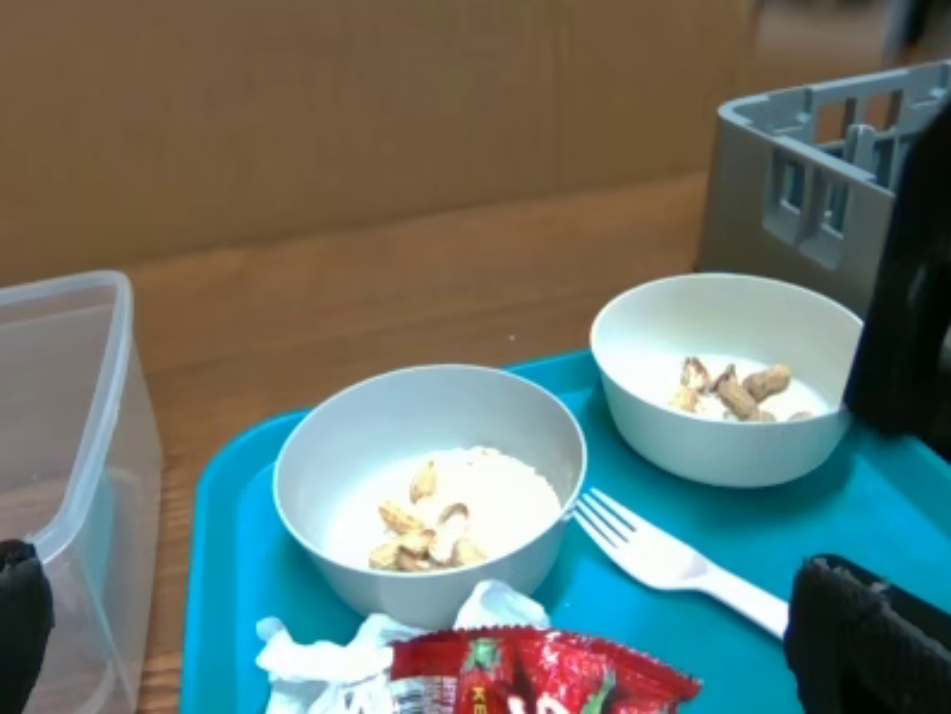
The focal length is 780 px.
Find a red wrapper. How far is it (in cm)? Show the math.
Pixel: (506, 681)
Opposite edges: (391, 682), (698, 682)
Apparent span = 698 - 391 = 307 px
Real span ≈ 7.9 cm
Distance = focal length × real span / apparent span = 780 × 7.9 / 307 = 20.1 cm
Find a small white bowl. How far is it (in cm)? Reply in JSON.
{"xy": [719, 317], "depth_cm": 39.7}
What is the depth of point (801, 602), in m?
0.09
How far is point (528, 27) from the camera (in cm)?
57.0
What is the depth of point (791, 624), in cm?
9.7
